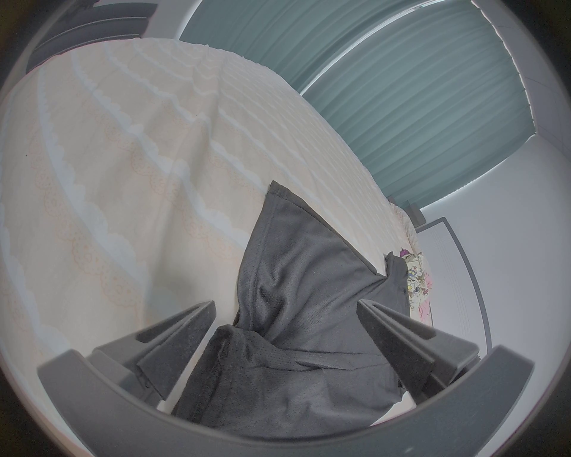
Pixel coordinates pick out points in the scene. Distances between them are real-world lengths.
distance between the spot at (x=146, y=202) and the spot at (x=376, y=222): 63.2 centimeters.
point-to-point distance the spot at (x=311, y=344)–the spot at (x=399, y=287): 42.0 centimeters.
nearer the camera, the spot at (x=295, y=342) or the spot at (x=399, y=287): The spot at (x=295, y=342).
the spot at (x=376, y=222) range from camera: 53.4 centimeters.
